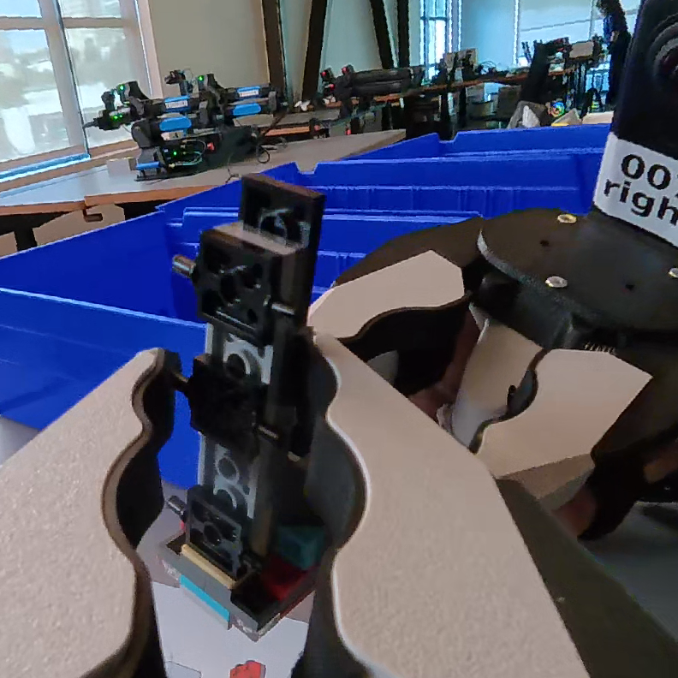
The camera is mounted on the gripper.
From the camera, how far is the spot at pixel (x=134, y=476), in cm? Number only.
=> 9.6
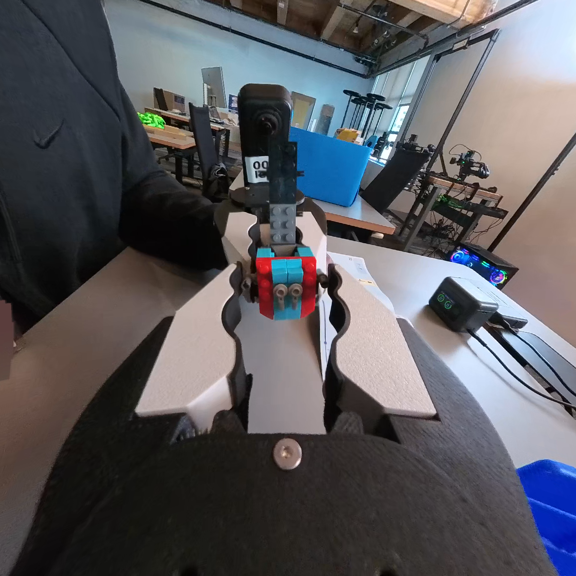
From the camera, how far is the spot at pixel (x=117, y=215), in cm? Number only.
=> 31.3
